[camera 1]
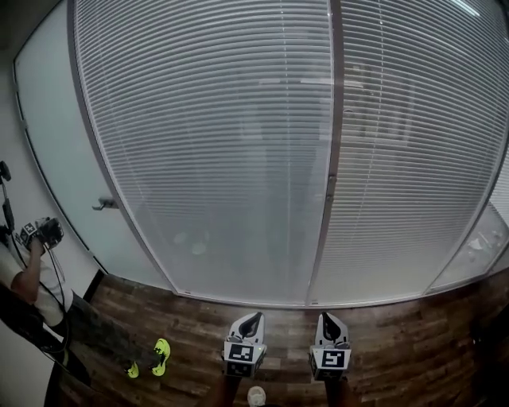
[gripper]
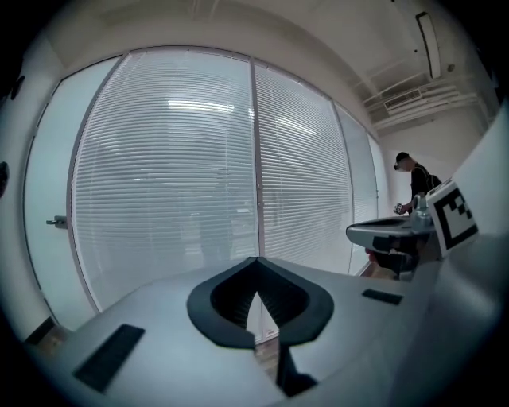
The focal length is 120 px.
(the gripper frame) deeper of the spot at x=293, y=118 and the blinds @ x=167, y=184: spot at x=293, y=118
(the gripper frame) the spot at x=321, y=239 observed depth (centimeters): 85.1
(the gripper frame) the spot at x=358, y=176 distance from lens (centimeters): 114.3
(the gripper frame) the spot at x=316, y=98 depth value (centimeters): 92.5
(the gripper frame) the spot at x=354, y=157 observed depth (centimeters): 112.5
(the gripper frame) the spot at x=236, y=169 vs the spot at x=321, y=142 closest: spot at x=236, y=169
